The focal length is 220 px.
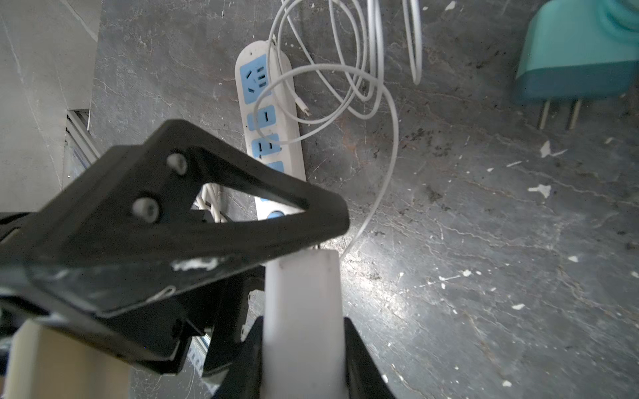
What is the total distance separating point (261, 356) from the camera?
7.5cm

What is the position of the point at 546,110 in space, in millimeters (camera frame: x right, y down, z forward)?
(141, -48, 131)

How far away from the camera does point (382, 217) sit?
20.0 cm

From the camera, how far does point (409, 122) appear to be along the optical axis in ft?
0.589

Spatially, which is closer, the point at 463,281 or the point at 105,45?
the point at 463,281

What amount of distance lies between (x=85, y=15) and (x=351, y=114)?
56.9 cm

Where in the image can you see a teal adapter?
[577,58]

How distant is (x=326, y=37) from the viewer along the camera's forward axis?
20.0 cm

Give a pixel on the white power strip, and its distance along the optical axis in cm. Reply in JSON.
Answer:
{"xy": [267, 113], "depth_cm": 20.9}

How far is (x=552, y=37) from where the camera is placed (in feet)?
0.391

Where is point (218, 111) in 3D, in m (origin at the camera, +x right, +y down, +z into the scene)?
(-0.108, -0.101, 0.276)

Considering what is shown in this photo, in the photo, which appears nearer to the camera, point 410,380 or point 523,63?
point 523,63

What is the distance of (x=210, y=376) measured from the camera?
12.2cm

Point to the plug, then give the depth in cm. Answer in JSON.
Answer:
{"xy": [302, 310], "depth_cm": 7.3}

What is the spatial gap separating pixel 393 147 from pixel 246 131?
0.459ft

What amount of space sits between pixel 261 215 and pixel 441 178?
16.4 centimetres

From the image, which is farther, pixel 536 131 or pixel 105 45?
pixel 105 45

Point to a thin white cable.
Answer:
[381,87]

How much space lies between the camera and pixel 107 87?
1.289 ft

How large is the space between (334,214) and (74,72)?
0.666 metres

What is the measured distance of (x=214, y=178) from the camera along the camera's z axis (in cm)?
9.7
